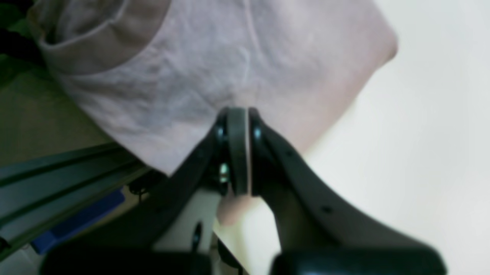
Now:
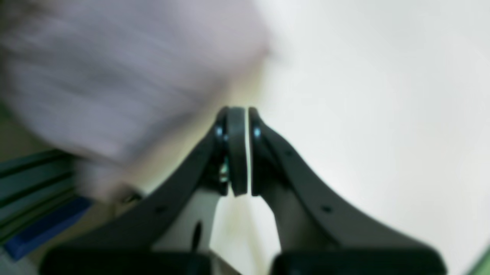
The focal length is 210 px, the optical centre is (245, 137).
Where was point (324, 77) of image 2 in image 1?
[383, 115]
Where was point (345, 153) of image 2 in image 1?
[394, 194]
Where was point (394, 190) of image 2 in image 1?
[438, 238]
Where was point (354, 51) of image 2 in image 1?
[418, 93]
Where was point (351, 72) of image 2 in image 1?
[412, 114]
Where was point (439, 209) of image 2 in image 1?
[481, 264]
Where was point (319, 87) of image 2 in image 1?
[377, 125]
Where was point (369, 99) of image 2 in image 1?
[427, 143]
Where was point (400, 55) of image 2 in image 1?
[464, 104]
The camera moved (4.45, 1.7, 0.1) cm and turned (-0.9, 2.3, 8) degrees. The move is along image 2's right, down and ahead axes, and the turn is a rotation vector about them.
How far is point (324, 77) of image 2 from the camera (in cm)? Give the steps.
In image 1: (383, 115)
Lens distortion: small
Corrected for the turn = (383, 115) rotated by (0.9, -2.3, -8) degrees = (367, 94)
Disparity in x = 367 - 324 = 43 px
Pixels from centre = 367 - 245 = 122 px
Depth = (focal length * move right - pixels from centre * move ahead) / disparity = (210 * 4.45 - 122 * 0.1) / 43 = (934.5 - 12.2) / 43 = 922.3 / 43 = 21.4 cm
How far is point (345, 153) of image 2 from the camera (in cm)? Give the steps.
In image 1: (394, 194)
Lens distortion: small
Corrected for the turn = (394, 194) rotated by (0.9, -2.3, -8) degrees = (387, 169)
Disparity in x = 387 - 345 = 42 px
Pixels from centre = 387 - 245 = 142 px
Depth = (focal length * move right - pixels from centre * move ahead) / disparity = (210 * 4.45 - 142 * 0.1) / 42 = (934.5 - 14.2) / 42 = 920.3 / 42 = 21.9 cm
